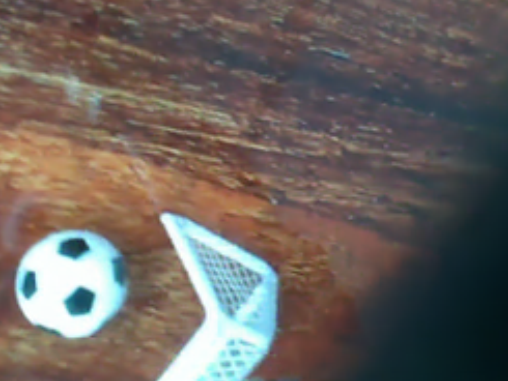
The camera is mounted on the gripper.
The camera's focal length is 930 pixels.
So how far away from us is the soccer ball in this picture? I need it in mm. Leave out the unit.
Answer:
303
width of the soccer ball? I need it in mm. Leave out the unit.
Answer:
35
